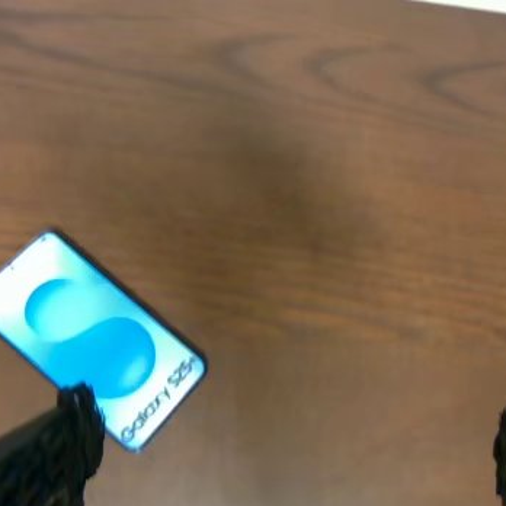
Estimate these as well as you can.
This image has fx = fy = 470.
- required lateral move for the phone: left
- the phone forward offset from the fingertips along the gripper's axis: 7.8 in
